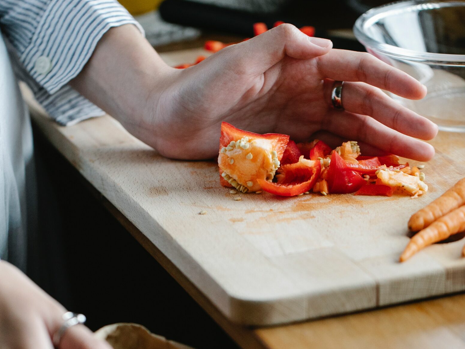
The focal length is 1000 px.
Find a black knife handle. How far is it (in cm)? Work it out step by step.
Position in the image: (234, 20)
Edges: (160, 7), (360, 43)
Size in pixels = √((360 − 160)² + (43 − 7)²) = 203 px
True size ≈ 13.8 cm
Distance from the camera = focal length × true size / size in pixels = 1000 × 13.8 / 203 = 68.0 cm
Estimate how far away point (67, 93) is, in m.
0.590
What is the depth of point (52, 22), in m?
0.565
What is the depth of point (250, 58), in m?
0.490
